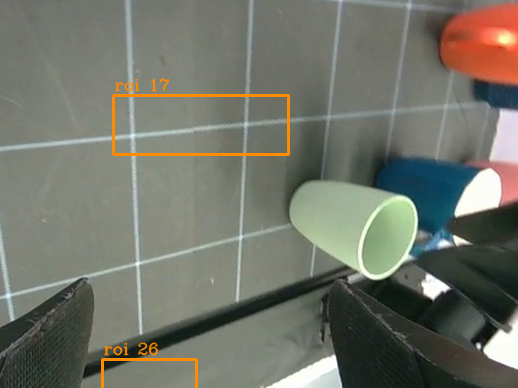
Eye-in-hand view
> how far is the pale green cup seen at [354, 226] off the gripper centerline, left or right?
11.9 cm right
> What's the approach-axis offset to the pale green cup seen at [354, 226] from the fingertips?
Approx. 18.0 cm
